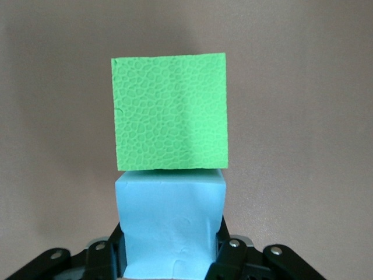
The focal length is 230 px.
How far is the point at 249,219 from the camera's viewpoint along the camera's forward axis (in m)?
0.184

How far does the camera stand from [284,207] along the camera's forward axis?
0.183m

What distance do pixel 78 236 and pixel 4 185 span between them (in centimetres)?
7.6

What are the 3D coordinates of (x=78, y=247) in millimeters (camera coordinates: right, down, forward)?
(-93, 91, 191)

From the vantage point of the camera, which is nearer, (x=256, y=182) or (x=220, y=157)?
(x=220, y=157)

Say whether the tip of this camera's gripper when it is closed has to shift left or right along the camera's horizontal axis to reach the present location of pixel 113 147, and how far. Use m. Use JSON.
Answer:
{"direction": "left", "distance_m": 0.049}

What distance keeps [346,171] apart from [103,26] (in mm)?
223

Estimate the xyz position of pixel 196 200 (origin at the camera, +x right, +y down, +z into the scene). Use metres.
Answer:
(0.005, 0.031, 0.117)

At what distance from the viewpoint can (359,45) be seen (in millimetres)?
171

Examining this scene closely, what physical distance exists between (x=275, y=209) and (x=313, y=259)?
5.6 cm

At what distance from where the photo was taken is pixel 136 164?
120mm

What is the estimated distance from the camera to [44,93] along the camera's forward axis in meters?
0.178

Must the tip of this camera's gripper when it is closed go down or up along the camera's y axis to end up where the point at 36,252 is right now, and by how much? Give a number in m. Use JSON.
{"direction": "down", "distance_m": 0.036}

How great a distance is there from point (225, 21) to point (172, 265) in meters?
0.170

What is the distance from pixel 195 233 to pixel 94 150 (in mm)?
108

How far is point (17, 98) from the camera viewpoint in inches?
7.08

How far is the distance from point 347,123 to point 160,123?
0.152 meters

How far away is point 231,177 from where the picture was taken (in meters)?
0.181

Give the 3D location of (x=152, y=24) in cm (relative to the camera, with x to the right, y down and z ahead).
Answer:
(-2.8, -8.9, 17.1)

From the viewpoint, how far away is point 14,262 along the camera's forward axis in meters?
0.193

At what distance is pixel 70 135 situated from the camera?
7.10 inches

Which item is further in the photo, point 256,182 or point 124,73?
point 256,182

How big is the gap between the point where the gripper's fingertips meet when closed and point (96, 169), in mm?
76

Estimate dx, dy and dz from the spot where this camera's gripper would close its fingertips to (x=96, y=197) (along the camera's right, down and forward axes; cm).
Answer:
(-6.4, -1.3, 2.1)

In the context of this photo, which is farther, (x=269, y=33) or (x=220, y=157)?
(x=269, y=33)
